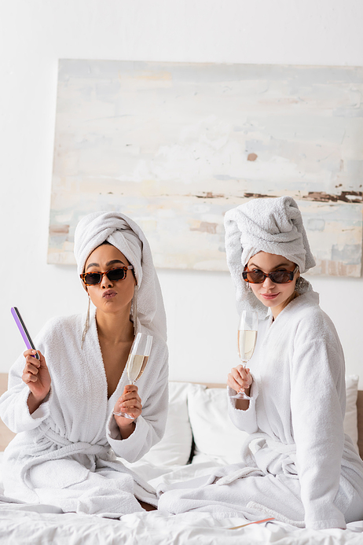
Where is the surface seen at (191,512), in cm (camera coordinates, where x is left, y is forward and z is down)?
(-3, 175, 78)

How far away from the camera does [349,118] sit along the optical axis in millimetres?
3479

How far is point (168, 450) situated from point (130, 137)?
2.00 metres

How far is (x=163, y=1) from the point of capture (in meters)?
3.62

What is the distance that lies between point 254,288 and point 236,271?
0.17m

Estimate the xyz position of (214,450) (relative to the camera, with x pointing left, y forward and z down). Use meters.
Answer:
(-0.19, 3.03, 1.01)

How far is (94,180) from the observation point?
11.8ft

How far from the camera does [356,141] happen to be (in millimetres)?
3472

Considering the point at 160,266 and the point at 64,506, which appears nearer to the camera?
the point at 64,506

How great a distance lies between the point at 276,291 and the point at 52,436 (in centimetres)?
105

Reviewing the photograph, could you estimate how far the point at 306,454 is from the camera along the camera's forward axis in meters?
1.63

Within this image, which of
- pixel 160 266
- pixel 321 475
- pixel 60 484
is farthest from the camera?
pixel 160 266

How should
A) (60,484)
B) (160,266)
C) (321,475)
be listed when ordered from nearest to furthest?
(321,475) → (60,484) → (160,266)

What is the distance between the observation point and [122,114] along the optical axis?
11.8ft

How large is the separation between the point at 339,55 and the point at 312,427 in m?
2.74

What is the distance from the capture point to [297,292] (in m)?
2.15

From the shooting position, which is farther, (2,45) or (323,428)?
(2,45)

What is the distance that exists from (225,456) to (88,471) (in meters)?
1.17

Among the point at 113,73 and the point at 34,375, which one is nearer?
the point at 34,375

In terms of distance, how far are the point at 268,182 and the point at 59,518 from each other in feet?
8.49

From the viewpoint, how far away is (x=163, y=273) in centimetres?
356

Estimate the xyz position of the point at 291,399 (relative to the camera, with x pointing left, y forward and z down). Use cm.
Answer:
(-37, 178, 42)

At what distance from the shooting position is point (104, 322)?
90.4 inches
